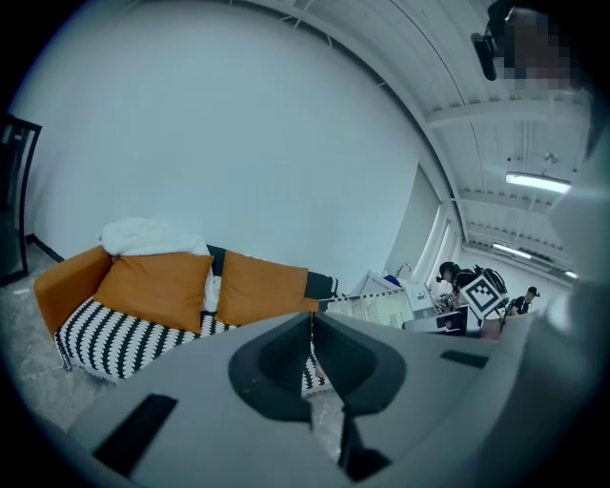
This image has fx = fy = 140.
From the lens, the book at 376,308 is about 268mm away.
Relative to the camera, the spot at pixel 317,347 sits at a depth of 97mm.
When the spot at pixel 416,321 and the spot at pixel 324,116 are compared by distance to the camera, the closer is the spot at pixel 416,321.
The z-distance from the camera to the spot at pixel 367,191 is 1215mm.
